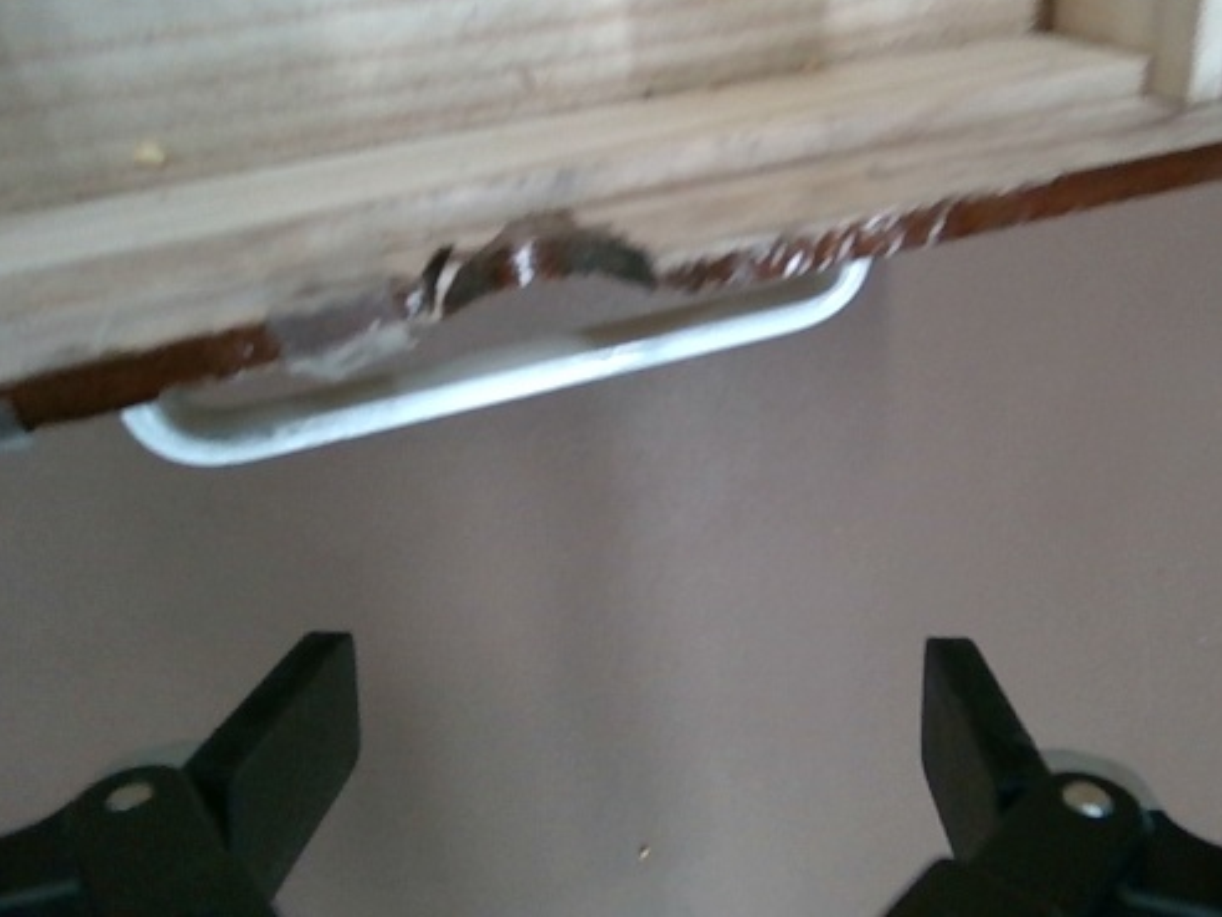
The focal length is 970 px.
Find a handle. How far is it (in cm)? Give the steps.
Position in the image: (180, 431)
Opposite edges: (139, 441), (842, 307)
Span in pixels = sqrt((842 - 139)^2 + (441 - 307)^2) = 716 px
True span: about 15.5 cm
Depth = focal length * true span / span in pixels = 970 * 15.5 / 716 = 21.0 cm
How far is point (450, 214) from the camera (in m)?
0.185
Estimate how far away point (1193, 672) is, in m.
0.504
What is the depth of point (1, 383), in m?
0.147
